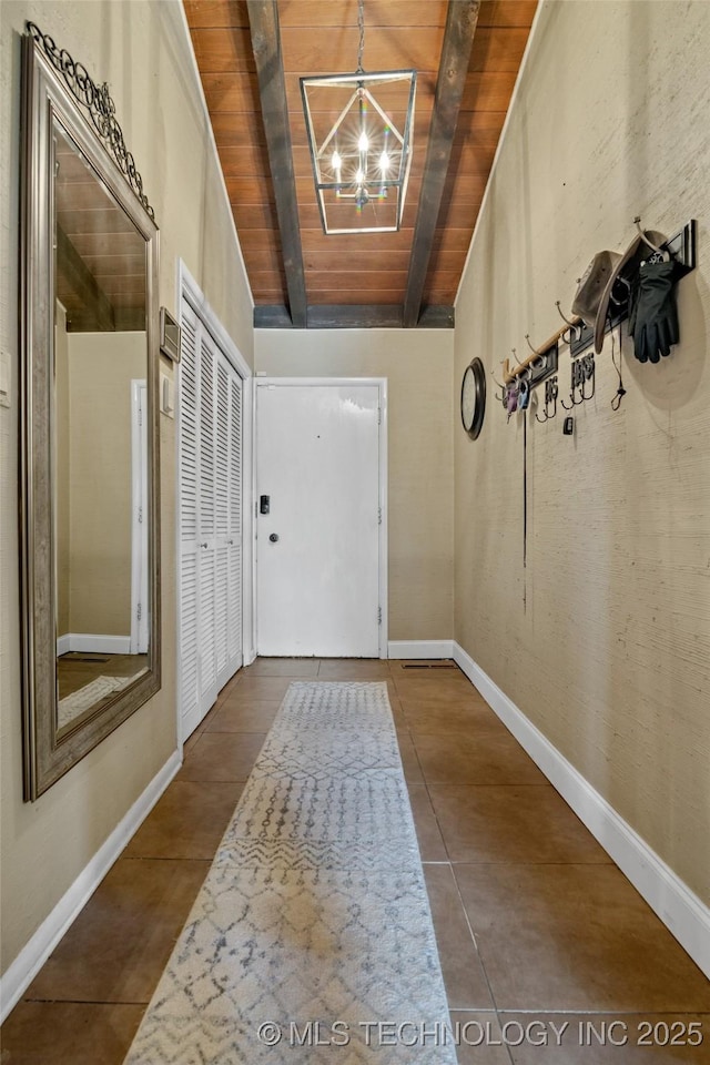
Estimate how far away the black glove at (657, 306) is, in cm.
122.9
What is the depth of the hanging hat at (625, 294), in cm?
135.1
